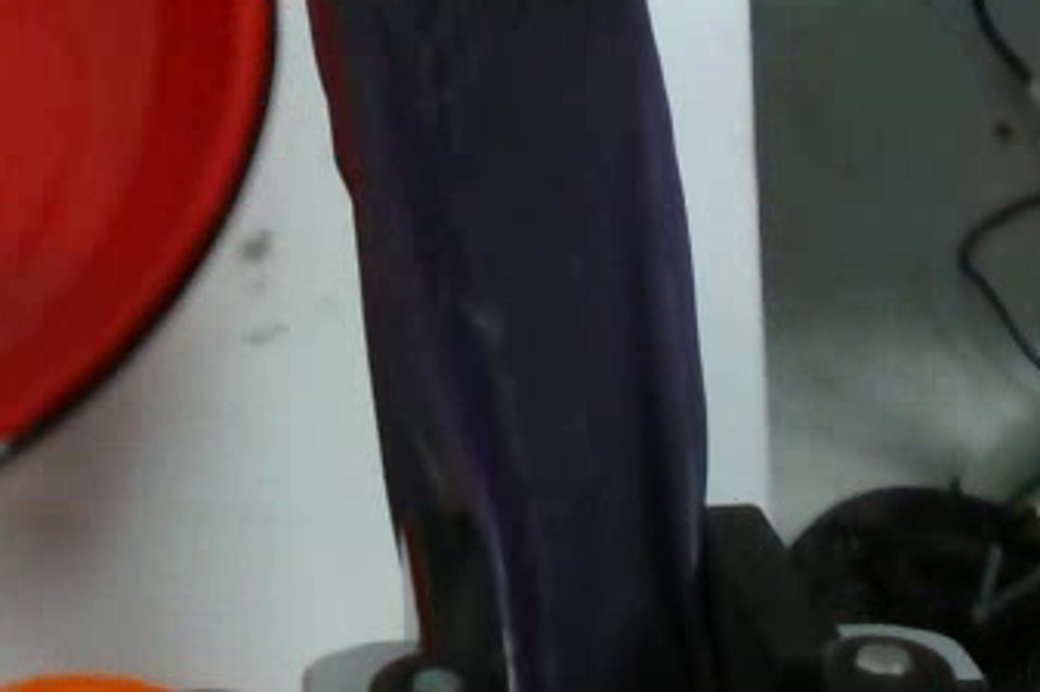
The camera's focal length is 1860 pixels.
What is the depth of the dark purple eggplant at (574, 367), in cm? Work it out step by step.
Actual size ~ 3.3 cm
Edges: (375, 400), (698, 347)
Size in pixels = sqrt((698 - 375)**2 + (400 - 347)**2) = 327 px
Depth = focal length * actual size / size in pixels = 1860 * 3.3 / 327 = 18.8 cm
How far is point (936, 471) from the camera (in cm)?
97.6
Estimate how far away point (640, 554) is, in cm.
18.2
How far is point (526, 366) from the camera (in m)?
0.182
